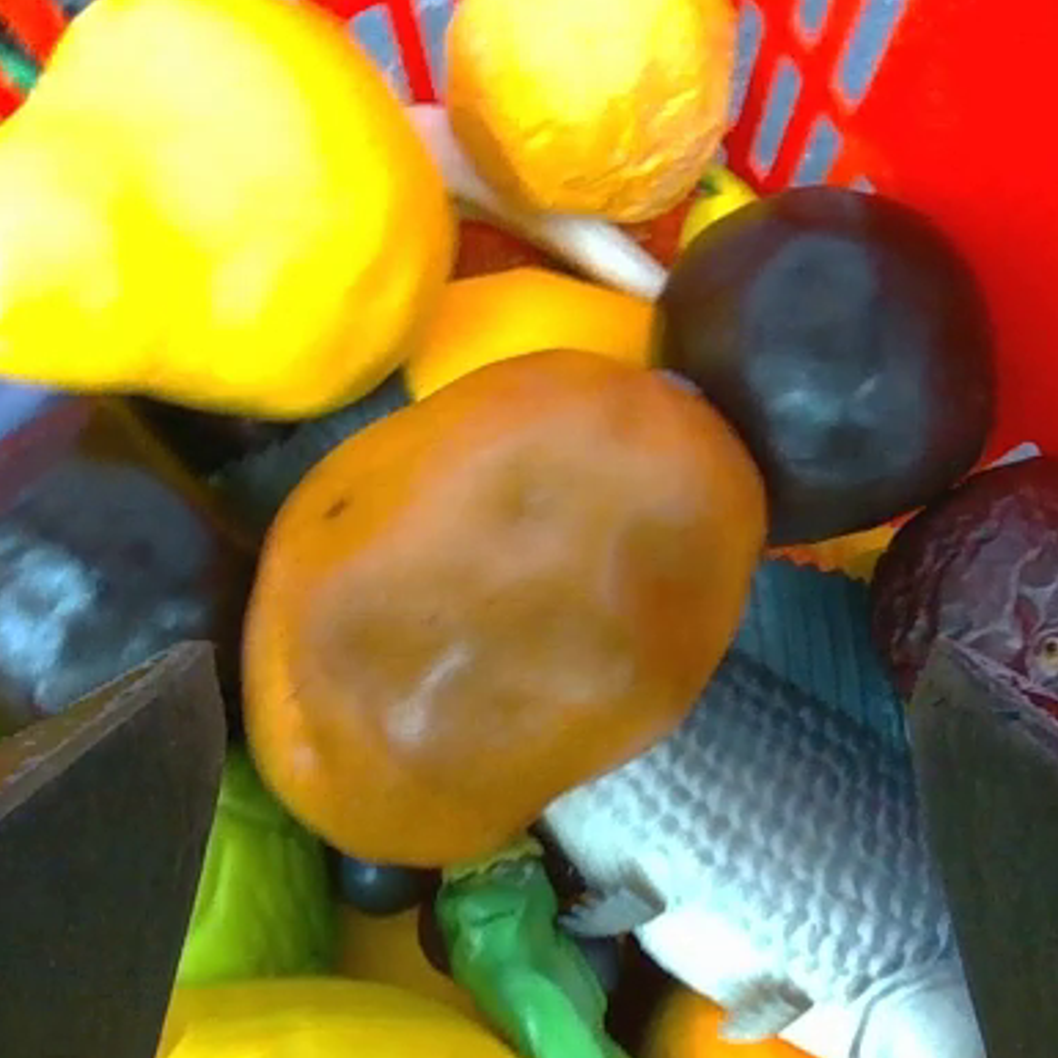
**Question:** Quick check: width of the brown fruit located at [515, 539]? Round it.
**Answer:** roughly 0.08 m

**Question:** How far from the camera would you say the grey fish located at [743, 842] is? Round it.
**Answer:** I'd estimate 0.20 m.

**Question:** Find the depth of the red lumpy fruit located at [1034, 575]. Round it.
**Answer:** That's 0.19 m.

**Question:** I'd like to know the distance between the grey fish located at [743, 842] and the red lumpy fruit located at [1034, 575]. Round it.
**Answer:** About 0.07 m.

